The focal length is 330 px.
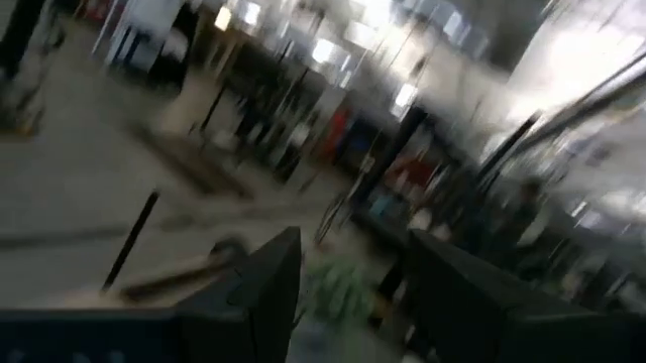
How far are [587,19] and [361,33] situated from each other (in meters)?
1.81

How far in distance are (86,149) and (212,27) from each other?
7.035 feet

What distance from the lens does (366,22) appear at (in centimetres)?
314.9

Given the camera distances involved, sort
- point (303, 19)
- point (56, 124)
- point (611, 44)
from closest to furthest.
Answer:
1. point (56, 124)
2. point (611, 44)
3. point (303, 19)

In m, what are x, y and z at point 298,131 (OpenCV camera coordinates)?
(-0.298, -0.570, 3.525)

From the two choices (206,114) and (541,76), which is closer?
(541,76)

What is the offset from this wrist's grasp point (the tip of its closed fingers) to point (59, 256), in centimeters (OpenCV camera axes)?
(-112.8, 28.4, 124.4)

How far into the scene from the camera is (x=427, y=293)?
8.9cm

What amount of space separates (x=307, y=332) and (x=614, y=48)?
3.20m

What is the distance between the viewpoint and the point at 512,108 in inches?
107.58

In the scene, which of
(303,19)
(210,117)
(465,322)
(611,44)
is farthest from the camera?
(210,117)

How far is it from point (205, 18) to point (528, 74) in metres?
3.27

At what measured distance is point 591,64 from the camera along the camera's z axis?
8.246ft

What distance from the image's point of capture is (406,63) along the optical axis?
3073 millimetres

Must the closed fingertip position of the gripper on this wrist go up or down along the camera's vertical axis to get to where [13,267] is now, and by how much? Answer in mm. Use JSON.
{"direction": "down", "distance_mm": 295}

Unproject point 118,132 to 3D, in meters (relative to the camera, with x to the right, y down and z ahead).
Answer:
(-1.592, -0.399, 2.489)

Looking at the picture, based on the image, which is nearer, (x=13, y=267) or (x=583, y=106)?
(x=13, y=267)

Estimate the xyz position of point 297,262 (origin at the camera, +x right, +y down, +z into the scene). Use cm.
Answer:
(-0.8, 2.3, 9.4)

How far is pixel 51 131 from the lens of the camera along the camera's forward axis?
6.781ft

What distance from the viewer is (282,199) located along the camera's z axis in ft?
10.02

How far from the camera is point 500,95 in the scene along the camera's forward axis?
2.75 metres

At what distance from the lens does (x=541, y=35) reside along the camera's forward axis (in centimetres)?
259.1

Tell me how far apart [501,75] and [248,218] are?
2375mm

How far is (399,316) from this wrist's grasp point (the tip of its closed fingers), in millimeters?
682

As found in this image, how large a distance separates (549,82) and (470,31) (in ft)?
2.49

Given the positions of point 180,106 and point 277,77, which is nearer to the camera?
point 277,77

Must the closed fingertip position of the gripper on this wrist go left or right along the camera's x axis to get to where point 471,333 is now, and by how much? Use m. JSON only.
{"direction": "right", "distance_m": 0.021}
